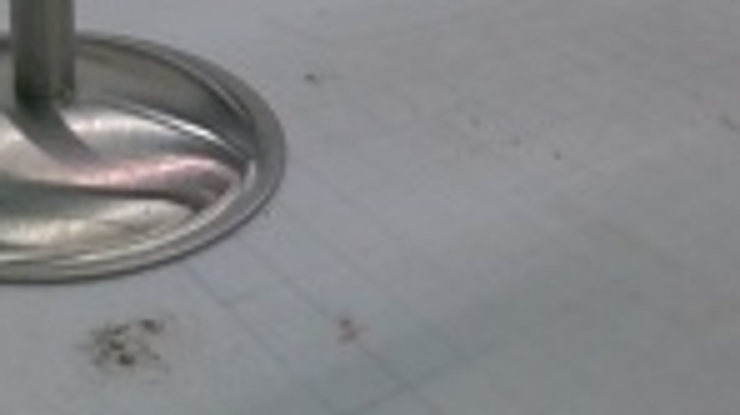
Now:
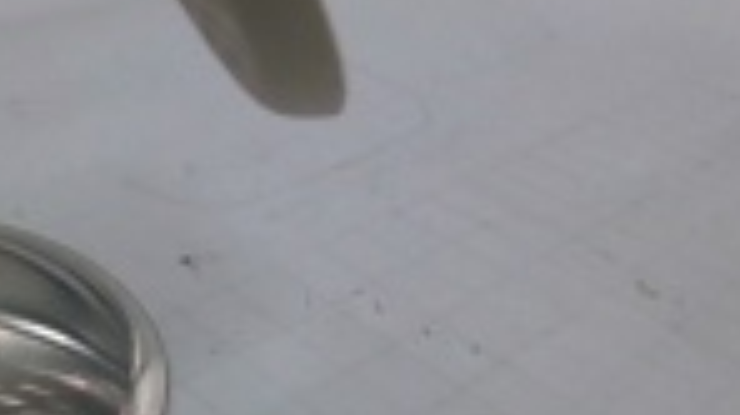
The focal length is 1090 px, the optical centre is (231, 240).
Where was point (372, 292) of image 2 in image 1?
[472, 110]
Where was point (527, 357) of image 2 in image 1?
[604, 164]
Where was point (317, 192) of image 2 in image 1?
[434, 35]
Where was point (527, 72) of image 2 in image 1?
out of view
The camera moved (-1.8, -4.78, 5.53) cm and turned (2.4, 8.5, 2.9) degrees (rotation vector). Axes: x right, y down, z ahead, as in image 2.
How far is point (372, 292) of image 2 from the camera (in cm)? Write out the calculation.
Same point in image 1: (472, 110)
Lens distortion: small
With the camera's turn undone = (472, 110) rotated by (-2.4, -8.5, -2.9) degrees = (300, 151)
Disparity in y = 151 - 292 = -141 px
Pixels from centre = 151 - 240 = -89 px
Depth = (focal length * move down - pixels from centre * move ahead) / disparity = (1090 * (-4.78) - (-89) * 5.53) / (-141) = (-5210.2 - (-492.17)) / (-141) = -4718.03 / (-141) = 33.5 cm
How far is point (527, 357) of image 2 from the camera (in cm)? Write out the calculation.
Same point in image 1: (604, 164)
Lens distortion: small
With the camera's turn undone = (604, 164) rotated by (-2.4, -8.5, -2.9) degrees = (427, 198)
Disparity in y = 198 - 357 = -159 px
Pixels from centre = 198 - 240 = -42 px
Depth = (focal length * move down - pixels from centre * move ahead) / disparity = (1090 * (-4.78) - (-42) * 5.53) / (-159) = (-5210.2 - (-232.26)) / (-159) = -4977.94 / (-159) = 31.3 cm
